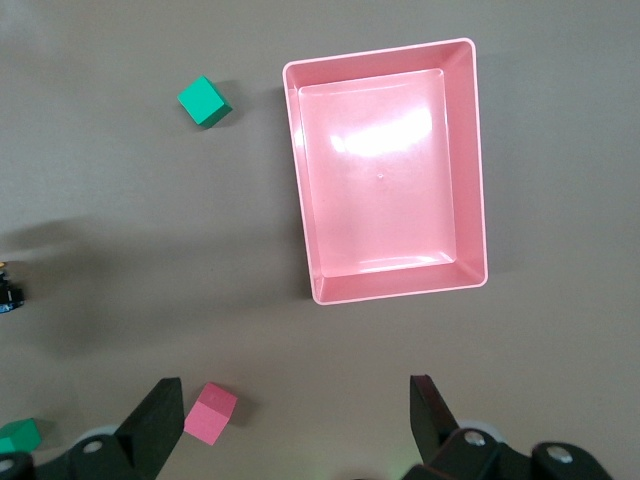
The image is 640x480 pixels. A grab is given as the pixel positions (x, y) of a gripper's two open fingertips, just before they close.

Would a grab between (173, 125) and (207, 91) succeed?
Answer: No

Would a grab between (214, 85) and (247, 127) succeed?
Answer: No

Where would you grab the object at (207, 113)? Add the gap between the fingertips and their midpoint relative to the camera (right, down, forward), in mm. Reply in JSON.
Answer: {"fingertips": [[188, 118], [226, 88]], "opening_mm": 71, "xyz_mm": [-167, -201, 562]}

